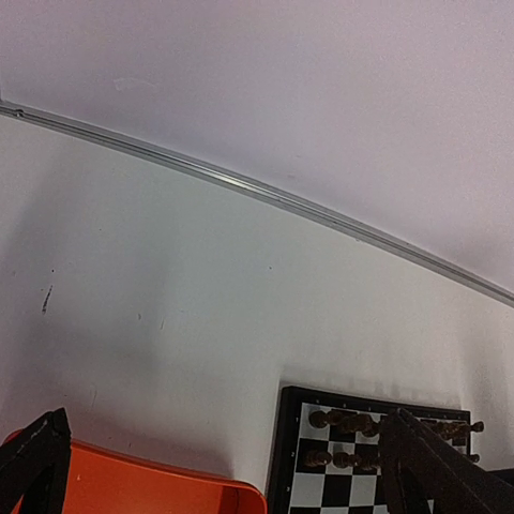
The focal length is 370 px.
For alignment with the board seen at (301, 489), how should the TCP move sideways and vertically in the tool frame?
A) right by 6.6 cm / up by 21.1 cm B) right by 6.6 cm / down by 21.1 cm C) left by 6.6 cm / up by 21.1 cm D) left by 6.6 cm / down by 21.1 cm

B) right by 6.6 cm / down by 21.1 cm

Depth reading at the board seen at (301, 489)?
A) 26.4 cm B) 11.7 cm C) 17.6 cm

A) 26.4 cm

